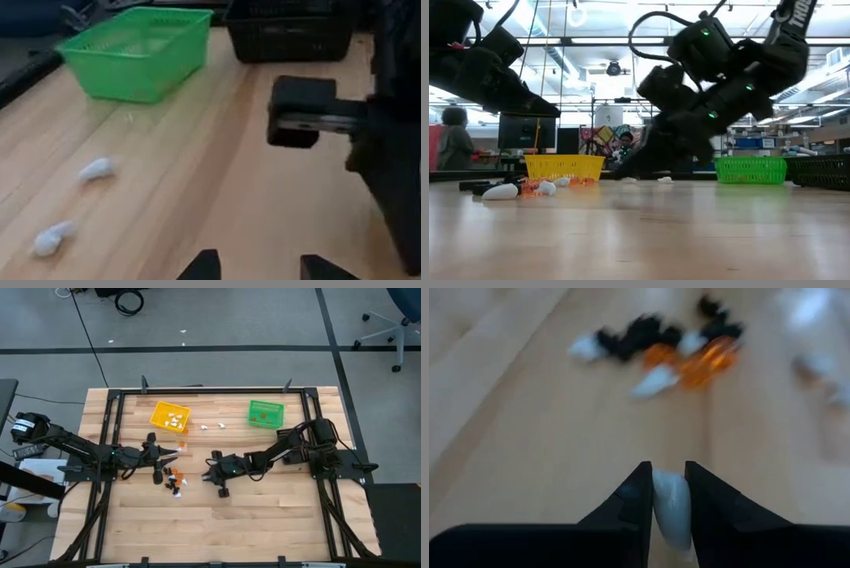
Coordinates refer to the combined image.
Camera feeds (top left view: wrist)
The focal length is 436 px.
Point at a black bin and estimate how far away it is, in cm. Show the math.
Location: (279, 24)
Edges: (228, 28), (352, 26)
Size in pixels = sqrt((352 - 228)**2 + (28 - 26)**2) = 124 px
True size ~ 13.6 cm
Distance = focal length * true size / size in pixels = 436 * 13.6 / 124 = 47.8 cm
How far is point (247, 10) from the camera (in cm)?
55.9
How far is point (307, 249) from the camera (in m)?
0.273
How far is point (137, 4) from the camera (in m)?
0.690
